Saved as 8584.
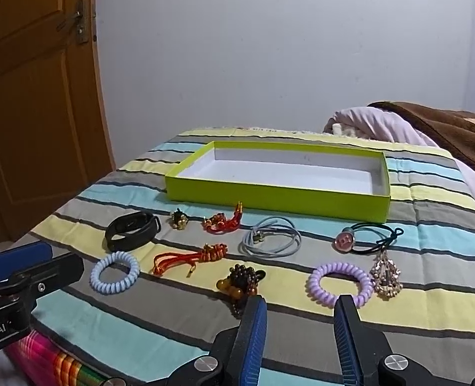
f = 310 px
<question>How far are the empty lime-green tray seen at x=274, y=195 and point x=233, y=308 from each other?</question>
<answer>roughly 15.2 centimeters</answer>
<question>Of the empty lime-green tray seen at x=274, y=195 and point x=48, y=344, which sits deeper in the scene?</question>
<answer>the empty lime-green tray seen at x=274, y=195</answer>
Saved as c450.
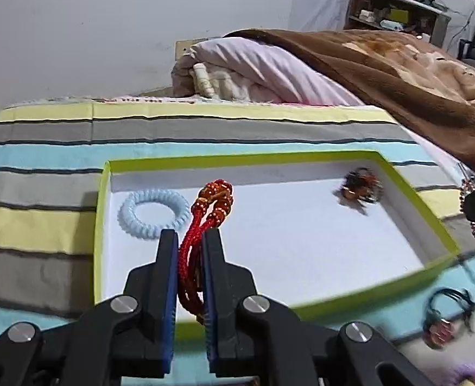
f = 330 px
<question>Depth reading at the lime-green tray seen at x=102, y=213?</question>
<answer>roughly 22.3 centimeters</answer>
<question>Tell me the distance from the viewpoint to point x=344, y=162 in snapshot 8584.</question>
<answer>roughly 44.5 centimeters</answer>
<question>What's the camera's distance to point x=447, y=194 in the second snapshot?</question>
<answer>roughly 35.3 centimeters</answer>
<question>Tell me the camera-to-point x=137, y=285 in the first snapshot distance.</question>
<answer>roughly 26.5 centimeters</answer>
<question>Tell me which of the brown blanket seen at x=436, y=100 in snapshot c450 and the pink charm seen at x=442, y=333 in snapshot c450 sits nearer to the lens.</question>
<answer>the pink charm</answer>
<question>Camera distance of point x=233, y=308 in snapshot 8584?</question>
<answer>roughly 22.9 centimeters</answer>
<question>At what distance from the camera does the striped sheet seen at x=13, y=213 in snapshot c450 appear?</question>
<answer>roughly 23.6 centimeters</answer>
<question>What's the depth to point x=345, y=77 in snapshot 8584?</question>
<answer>roughly 144.9 centimeters</answer>
